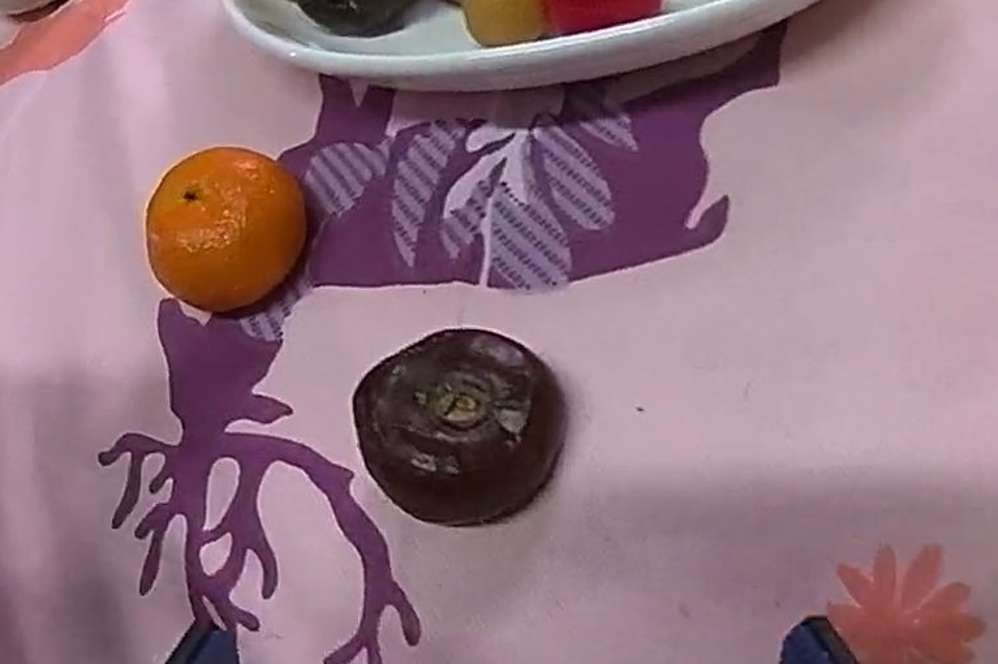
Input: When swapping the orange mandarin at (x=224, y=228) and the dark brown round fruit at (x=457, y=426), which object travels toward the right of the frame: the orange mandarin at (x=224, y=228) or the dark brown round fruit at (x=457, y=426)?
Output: The orange mandarin.
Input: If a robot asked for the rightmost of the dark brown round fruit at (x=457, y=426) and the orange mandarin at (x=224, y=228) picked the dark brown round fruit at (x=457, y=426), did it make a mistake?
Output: No.
